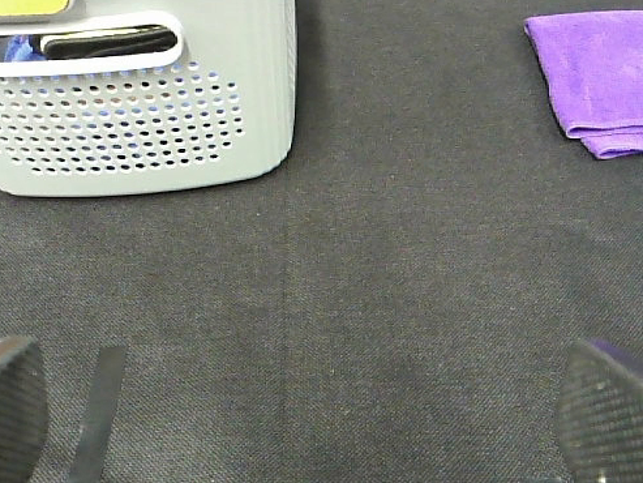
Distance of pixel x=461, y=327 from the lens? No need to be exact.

15in

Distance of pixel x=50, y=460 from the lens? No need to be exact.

14in

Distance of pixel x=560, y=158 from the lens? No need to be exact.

19in

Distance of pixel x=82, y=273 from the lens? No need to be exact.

17in

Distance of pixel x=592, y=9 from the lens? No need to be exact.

23in

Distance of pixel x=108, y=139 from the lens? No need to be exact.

16in

